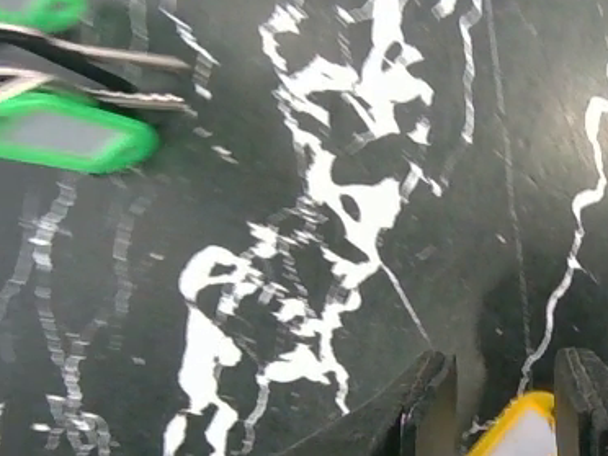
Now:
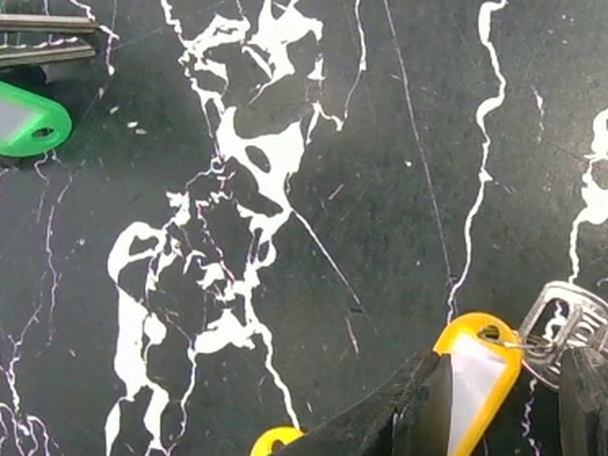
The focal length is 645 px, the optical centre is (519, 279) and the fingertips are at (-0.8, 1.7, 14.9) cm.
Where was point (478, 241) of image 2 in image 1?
[559, 321]
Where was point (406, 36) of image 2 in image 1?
[514, 117]
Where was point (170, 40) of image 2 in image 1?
[267, 72]
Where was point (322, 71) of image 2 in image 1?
[428, 136]
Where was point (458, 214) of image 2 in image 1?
[543, 294]
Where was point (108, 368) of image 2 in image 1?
[173, 380]
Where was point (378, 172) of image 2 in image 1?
[471, 242]
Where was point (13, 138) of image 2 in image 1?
[98, 156]
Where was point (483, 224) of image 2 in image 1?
[566, 307]
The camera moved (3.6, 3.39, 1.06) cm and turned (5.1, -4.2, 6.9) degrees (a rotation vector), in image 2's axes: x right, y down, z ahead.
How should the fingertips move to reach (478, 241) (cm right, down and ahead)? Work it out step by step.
Same point in image 1: (559, 321)
Lens distortion: small
Corrected for the turn = (559, 321) rotated by (-5.1, 4.2, -6.9) degrees = (616, 371)
Parallax in x = 616 - 478 = 138 px
Pixels from centre = 616 - 519 = 97 px
Depth = (focal length * move right - pixels from centre * move ahead) / parallax = (645 * 3.6 - 97 * 1.06) / 138 = (2322 - 102.82) / 138 = 2219.18 / 138 = 16.1 cm
Right of the camera = (x - centre x) * depth / focal length = (478 - 519) * 16.1 / 645 = -1.0 cm
Down from the camera = (y - centre y) * depth / focal length = (241 - 279) * 16.1 / 645 = -0.9 cm
From the fingertips = (right, down, depth) - fingertips = (-1.0, -0.9, 16.1) - (-0.8, 1.7, 14.9) = (-0.2, -2.6, 1.2) cm
Between the fingers? no
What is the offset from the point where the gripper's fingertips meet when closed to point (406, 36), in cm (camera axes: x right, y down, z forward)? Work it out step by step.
Same point in image 1: (514, 117)
Lens distortion: small
Corrected for the turn = (514, 117) rotated by (-5.1, 4.2, -6.9) degrees = (545, 176)
Parallax in y = 176 - 36 = 140 px
Pixels from centre = 176 - 279 = -103 px
Depth = (focal length * move down - pixels from centre * move ahead) / parallax = (645 * 3.39 - (-103) * 1.06) / 140 = (2186.55 - (-109.18)) / 140 = 2295.73 / 140 = 16.4 cm
Right of the camera = (x - centre x) * depth / focal length = (406 - 519) * 16.4 / 645 = -2.9 cm
Down from the camera = (y - centre y) * depth / focal length = (36 - 279) * 16.4 / 645 = -6.2 cm
From the fingertips = (right, down, depth) - fingertips = (-2.9, -6.2, 16.4) - (-0.8, 1.7, 14.9) = (-2.1, -7.9, 1.5) cm
Between the fingers? no
